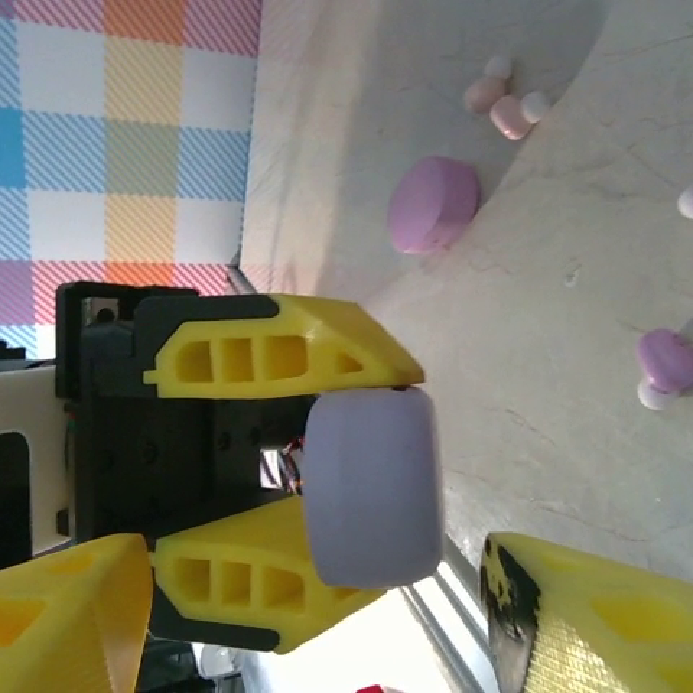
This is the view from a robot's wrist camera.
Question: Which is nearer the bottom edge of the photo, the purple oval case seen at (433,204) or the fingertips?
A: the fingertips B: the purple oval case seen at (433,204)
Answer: A

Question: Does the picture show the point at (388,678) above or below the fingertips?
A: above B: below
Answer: B

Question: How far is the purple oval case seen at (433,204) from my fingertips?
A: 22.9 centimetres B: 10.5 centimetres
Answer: A

